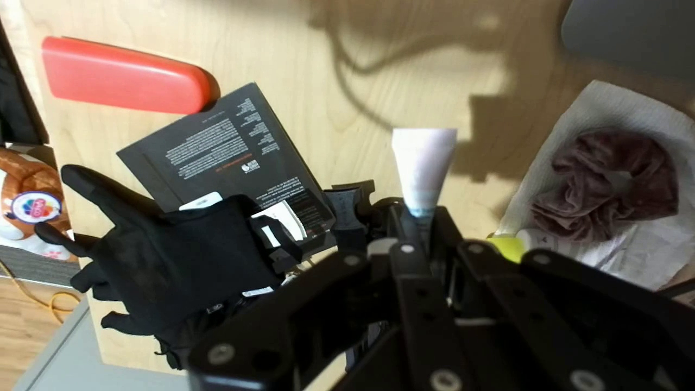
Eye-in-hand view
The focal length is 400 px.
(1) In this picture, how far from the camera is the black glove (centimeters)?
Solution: Approx. 33.7 centimeters.
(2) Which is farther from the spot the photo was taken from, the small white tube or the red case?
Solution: The red case.
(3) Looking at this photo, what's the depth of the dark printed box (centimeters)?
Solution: Approx. 31.9 centimeters.
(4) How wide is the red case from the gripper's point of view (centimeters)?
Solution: Approx. 4.1 centimeters.
